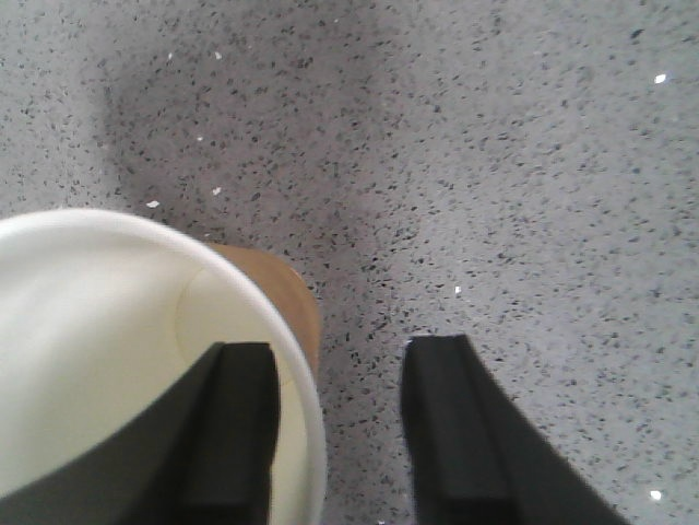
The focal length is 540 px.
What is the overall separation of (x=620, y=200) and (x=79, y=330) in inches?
7.88

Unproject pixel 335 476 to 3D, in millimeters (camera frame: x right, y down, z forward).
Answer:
(0, 100, 230)

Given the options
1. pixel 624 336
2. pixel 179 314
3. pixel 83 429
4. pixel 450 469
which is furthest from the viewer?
pixel 624 336

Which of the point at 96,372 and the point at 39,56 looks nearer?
the point at 96,372

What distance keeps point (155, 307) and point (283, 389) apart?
5.9 centimetres

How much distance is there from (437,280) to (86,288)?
136mm

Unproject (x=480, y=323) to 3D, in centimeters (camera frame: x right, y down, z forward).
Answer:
(5.9, 3.4, 22.3)

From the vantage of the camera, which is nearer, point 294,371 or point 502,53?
point 294,371

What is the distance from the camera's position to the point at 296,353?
0.091 m

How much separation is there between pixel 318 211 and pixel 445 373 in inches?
5.41

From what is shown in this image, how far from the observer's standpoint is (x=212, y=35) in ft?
0.753

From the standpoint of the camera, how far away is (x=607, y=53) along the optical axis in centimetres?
21.7

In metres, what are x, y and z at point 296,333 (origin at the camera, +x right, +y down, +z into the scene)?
(-0.012, 0.028, 0.163)

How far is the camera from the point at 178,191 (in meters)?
0.232

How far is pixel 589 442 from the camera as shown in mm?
220

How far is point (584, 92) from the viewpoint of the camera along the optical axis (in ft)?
0.714

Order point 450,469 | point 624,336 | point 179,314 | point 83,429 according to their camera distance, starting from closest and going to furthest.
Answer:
point 450,469 < point 83,429 < point 179,314 < point 624,336

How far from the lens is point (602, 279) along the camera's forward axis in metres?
0.218

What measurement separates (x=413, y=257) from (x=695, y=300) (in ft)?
0.367

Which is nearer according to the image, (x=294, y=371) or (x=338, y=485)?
(x=294, y=371)

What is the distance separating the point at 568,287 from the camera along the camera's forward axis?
22.0 centimetres

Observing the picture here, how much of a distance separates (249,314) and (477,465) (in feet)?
0.426

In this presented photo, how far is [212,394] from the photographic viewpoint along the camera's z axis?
0.087 meters
